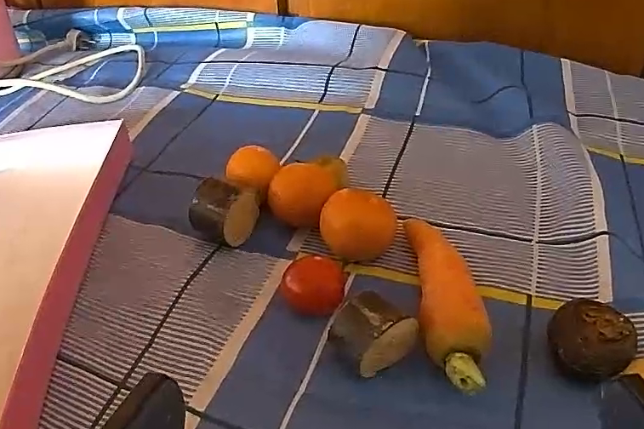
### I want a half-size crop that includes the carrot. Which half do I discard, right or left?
Left.

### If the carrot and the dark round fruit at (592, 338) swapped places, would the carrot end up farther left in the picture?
No.

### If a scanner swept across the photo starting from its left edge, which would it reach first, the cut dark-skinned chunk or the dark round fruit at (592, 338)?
The cut dark-skinned chunk.

